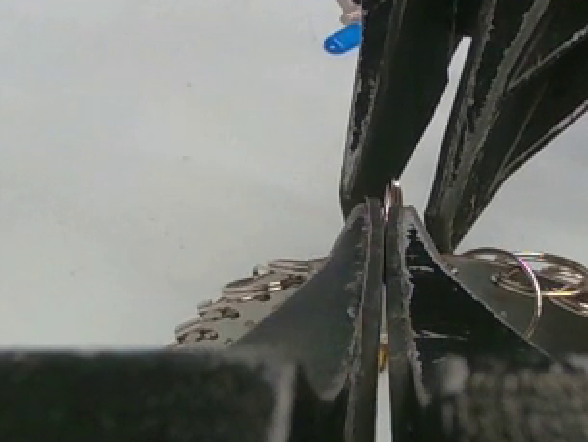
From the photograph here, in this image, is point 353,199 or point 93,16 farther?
point 93,16

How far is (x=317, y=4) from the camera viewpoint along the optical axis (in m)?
0.644

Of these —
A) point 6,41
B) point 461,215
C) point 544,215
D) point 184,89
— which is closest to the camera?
point 461,215

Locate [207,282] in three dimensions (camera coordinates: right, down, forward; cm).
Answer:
(-5.1, 3.6, 47.8)

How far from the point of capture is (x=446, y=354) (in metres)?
0.080

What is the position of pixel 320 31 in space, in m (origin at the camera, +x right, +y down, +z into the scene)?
(0.022, -0.158, 0.621)

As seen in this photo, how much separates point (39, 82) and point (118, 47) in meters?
0.067

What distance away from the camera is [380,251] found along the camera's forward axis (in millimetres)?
119

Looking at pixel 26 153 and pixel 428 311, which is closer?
pixel 428 311

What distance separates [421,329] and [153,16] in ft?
2.008

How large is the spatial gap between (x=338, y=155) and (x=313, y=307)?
44.1 centimetres

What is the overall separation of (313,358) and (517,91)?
10.8 cm

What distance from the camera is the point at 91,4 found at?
0.671 m

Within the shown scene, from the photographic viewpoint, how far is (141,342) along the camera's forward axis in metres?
0.457

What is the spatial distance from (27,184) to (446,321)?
1.636ft

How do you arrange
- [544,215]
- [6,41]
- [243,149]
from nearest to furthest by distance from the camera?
[544,215], [243,149], [6,41]

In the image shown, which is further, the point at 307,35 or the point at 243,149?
the point at 307,35

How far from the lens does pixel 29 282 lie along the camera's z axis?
49.3 centimetres

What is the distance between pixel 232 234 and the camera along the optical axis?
499 millimetres

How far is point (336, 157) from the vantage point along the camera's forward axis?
1.742 ft

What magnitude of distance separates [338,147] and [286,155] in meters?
0.037

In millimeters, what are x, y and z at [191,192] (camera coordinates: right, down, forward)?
(-68, -21, 526)

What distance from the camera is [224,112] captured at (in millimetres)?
571
